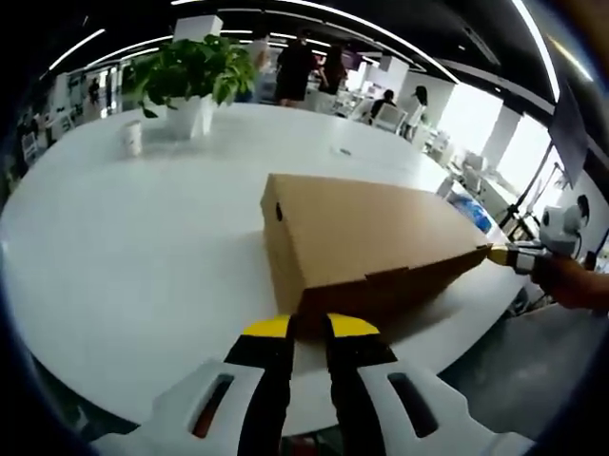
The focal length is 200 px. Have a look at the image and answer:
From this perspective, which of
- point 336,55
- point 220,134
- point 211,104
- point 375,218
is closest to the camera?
point 375,218

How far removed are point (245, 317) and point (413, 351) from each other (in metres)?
0.202

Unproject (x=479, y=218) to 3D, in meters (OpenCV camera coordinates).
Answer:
(0.473, -0.022, 0.422)

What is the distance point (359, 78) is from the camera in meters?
3.344

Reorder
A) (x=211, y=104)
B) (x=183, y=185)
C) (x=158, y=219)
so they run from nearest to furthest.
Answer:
(x=158, y=219)
(x=183, y=185)
(x=211, y=104)

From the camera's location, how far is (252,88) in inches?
18.67

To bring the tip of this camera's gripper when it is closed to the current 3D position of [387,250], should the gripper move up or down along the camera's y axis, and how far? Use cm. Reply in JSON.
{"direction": "up", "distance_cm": 3.2}

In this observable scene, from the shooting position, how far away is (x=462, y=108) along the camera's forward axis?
3464 millimetres

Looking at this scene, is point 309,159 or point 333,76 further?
point 333,76

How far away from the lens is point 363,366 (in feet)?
0.203

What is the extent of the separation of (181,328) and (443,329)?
1.094 feet

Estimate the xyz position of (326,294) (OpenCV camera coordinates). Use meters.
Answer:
(0.010, 0.042, 0.119)

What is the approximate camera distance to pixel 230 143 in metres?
0.464

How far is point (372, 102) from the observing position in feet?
8.469

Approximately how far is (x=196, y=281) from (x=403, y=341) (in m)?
0.256

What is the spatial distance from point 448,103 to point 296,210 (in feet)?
20.626

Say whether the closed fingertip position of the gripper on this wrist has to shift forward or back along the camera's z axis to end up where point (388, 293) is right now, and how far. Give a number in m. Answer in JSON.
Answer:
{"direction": "forward", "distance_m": 0.029}

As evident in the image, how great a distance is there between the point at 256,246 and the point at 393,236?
0.170 meters

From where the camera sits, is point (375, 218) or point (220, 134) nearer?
point (375, 218)

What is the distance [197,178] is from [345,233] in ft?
1.034

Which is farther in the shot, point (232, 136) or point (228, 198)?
point (232, 136)

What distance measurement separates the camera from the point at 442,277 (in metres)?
0.189

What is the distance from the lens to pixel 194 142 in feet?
1.437

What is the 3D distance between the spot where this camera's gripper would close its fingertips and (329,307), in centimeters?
1.8

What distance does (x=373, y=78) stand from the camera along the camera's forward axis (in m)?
2.996

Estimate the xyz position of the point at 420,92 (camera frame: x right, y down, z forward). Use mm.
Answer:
(1844, -2276, 2481)

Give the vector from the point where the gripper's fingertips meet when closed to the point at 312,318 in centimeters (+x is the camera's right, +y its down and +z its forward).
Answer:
(0.3, 1.7, 1.3)
